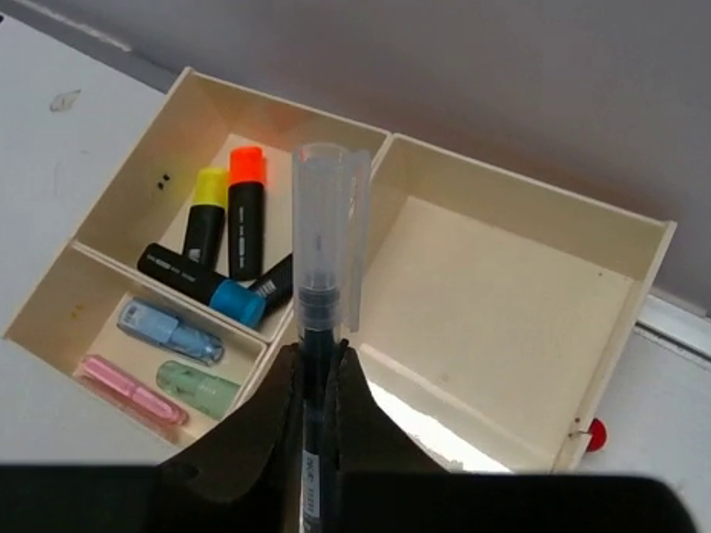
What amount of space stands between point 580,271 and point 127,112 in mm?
402

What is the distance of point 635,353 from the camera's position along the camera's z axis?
0.36m

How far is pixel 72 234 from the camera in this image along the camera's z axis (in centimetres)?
39.1

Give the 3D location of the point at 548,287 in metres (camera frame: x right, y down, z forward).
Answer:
(0.123, 0.014, 0.382)

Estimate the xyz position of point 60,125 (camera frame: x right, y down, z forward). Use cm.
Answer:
(-26.9, -12.8, 54.5)

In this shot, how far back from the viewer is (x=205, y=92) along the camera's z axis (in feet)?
1.47

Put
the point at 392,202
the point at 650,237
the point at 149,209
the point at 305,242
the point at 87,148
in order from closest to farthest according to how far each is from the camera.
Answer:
the point at 305,242 → the point at 650,237 → the point at 392,202 → the point at 149,209 → the point at 87,148

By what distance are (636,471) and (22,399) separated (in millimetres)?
421

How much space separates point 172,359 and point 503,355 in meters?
0.23

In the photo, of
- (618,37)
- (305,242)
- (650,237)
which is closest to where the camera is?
(305,242)

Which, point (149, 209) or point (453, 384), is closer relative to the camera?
point (453, 384)

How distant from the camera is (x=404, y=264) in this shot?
1.345 ft

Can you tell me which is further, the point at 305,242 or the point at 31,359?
the point at 31,359

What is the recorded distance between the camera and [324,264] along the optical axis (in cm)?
12.7

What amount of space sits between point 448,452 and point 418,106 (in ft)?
0.70

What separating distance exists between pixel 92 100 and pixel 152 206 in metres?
0.17

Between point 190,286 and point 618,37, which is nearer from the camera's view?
point 618,37

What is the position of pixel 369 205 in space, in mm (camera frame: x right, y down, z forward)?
(8, -37, 370)

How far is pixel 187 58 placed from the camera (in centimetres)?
51.8

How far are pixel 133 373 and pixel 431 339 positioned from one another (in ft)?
0.70

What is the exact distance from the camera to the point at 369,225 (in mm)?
386

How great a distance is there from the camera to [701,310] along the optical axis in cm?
37.2

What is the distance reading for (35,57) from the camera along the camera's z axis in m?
0.59
